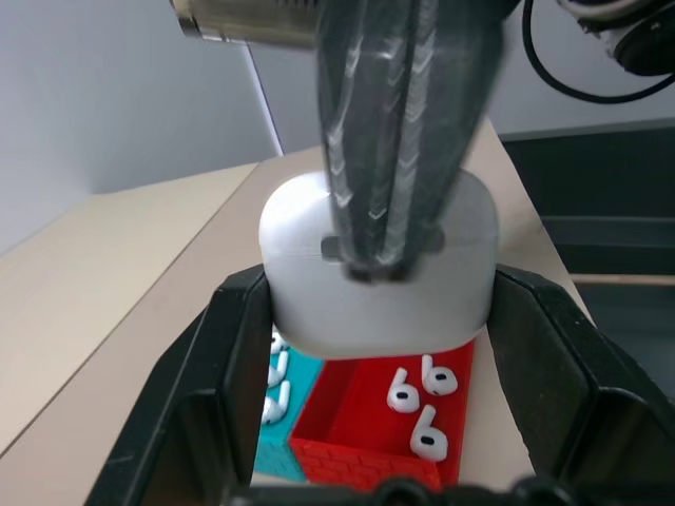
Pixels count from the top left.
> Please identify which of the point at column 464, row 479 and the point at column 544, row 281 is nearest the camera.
point at column 544, row 281
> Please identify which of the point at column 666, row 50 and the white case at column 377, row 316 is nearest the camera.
white case at column 377, row 316
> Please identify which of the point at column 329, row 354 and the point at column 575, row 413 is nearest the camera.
point at column 575, row 413
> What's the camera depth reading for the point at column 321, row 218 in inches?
3.2
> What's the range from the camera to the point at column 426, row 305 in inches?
3.4
